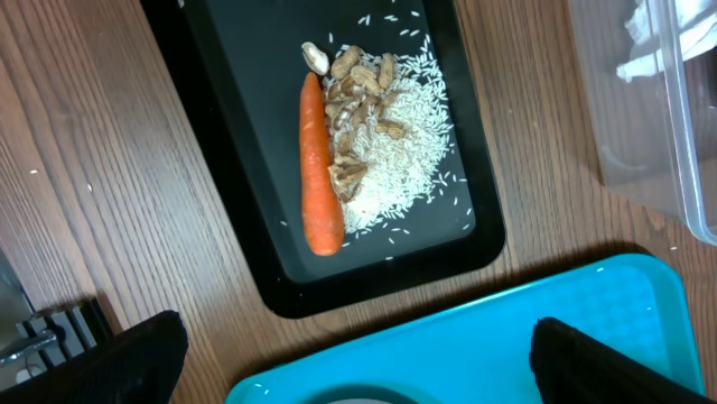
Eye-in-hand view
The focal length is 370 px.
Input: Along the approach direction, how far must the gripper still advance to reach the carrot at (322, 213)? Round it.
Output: 17 cm
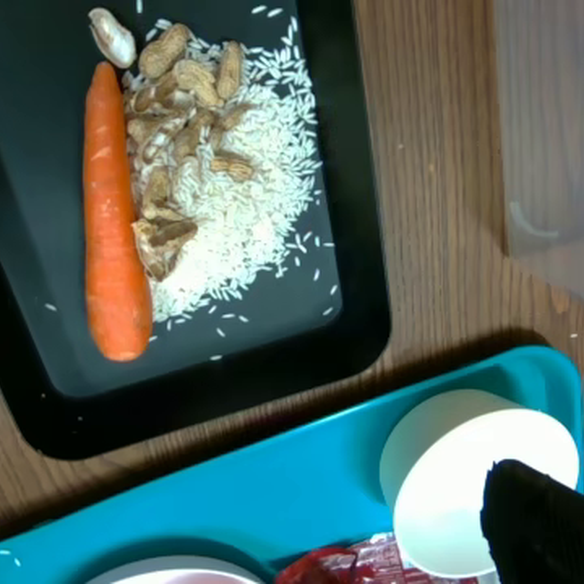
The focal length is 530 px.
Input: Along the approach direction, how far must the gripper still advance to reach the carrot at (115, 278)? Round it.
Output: 15 cm
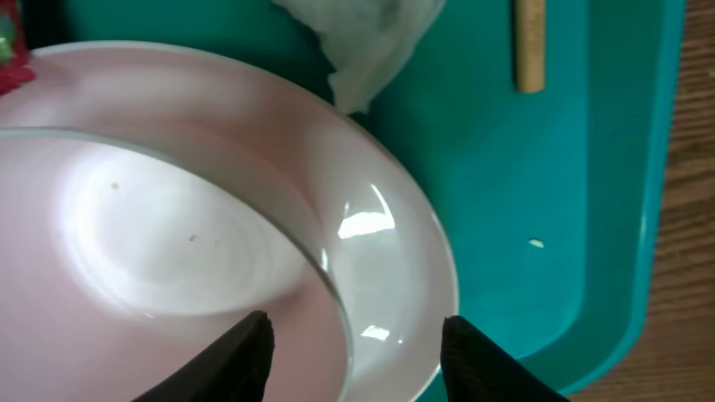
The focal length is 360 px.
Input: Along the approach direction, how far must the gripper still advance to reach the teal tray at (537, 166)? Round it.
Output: 4 cm
